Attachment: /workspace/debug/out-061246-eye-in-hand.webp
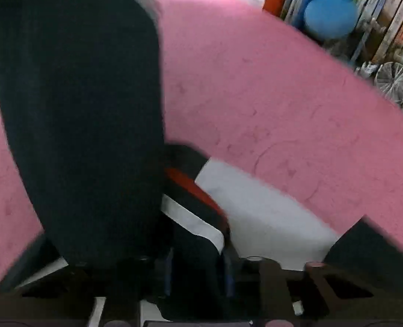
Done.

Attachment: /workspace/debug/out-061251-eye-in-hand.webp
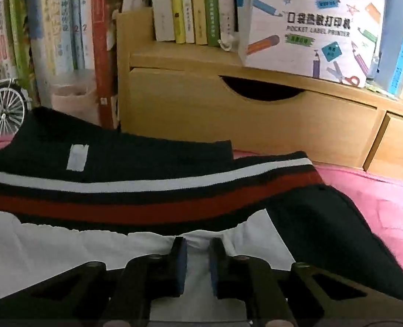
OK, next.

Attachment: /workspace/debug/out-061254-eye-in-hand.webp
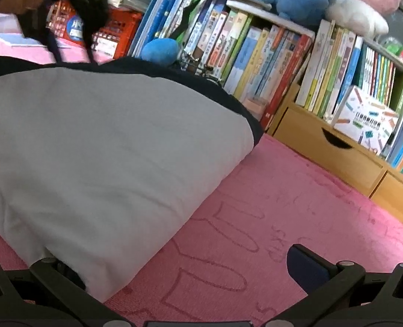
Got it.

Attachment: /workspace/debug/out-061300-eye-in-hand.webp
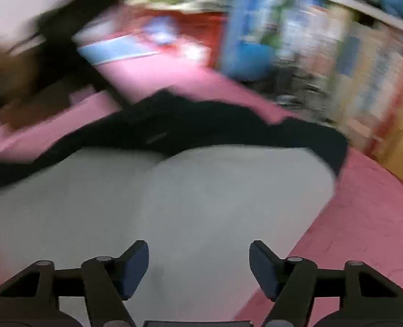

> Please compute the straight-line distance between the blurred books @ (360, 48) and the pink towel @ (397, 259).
Close to 0.328m.
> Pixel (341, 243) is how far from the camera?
Maybe 0.285m.
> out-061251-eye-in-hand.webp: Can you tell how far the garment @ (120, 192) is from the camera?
Maybe 0.167m.
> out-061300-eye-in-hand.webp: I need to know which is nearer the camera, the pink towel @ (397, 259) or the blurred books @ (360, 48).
Looks like the pink towel.
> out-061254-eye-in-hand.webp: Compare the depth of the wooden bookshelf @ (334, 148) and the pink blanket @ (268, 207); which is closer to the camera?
The pink blanket is nearer.
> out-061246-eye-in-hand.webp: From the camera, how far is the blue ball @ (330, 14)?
Estimated at 0.303m.
